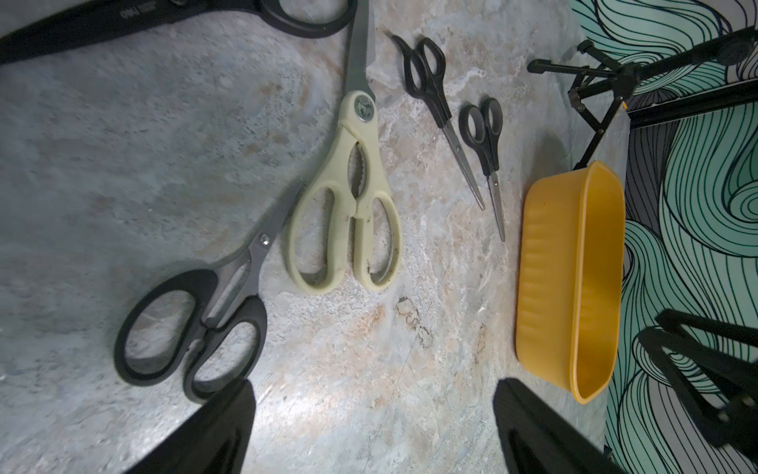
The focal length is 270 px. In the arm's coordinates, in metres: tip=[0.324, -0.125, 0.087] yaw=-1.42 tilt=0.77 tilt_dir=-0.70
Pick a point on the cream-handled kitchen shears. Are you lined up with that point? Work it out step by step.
Cream-handled kitchen shears: at (358, 131)
Where the gripper would land if it went straight down: (296, 332)
Gap right in the picture ≈ 0.035 m
Gap up in the picture ≈ 0.116 m
Picture right, in the arm's axes = (cos(yaw), sin(yaw)) = (cos(-1.42), sin(-1.42)) = (0.150, -0.989)
Picture up, in the arm's axes = (-sin(yaw), cos(yaw)) = (0.989, 0.150)
Move = gap right · picture right + gap up · picture up = 0.035 · (0.150, -0.989) + 0.116 · (0.989, 0.150) = (0.120, -0.017) m
Goal = tip + move = (0.324, -0.125) + (0.120, -0.017) = (0.444, -0.142) m
Length of the move = √(0.120² + (-0.017)²) = 0.121 m
Lined up (within 0.02 m)? 0.121 ≥ 0.02, so no
